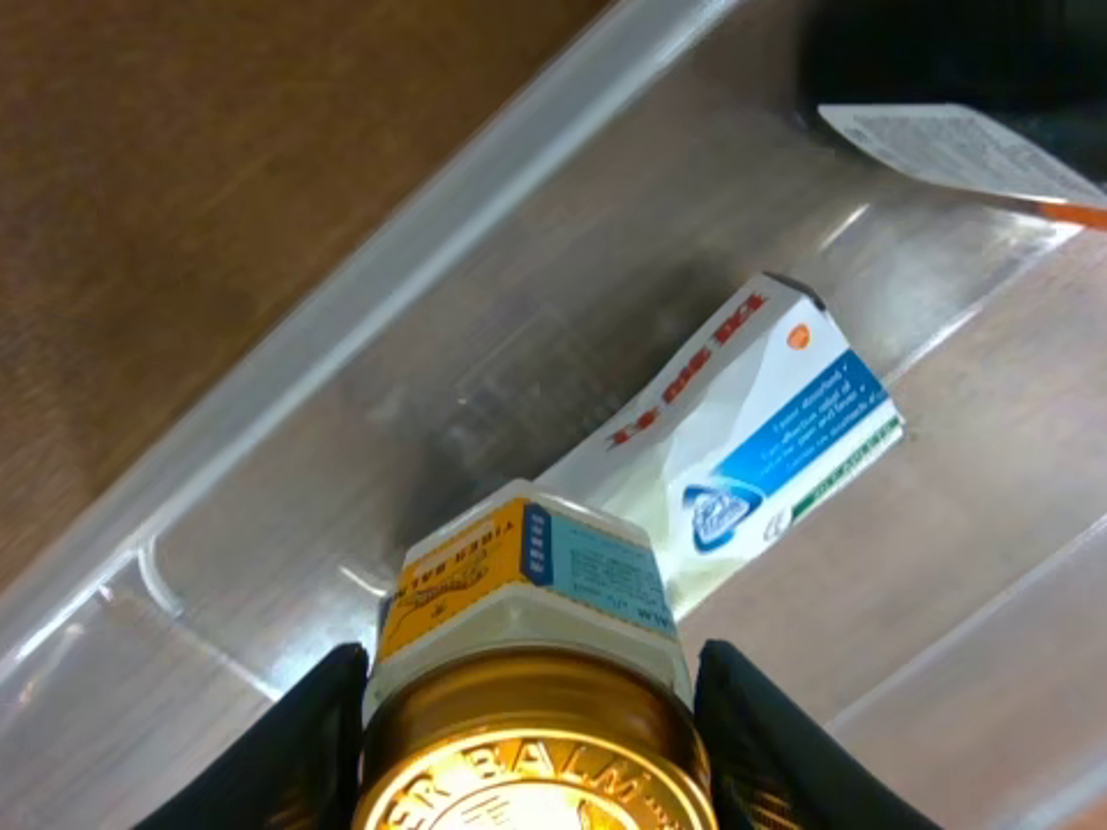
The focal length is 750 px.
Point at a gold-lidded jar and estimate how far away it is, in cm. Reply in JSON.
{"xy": [536, 738], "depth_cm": 7.1}
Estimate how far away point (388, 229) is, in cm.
16.7
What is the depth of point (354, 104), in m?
0.157
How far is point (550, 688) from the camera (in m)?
0.074
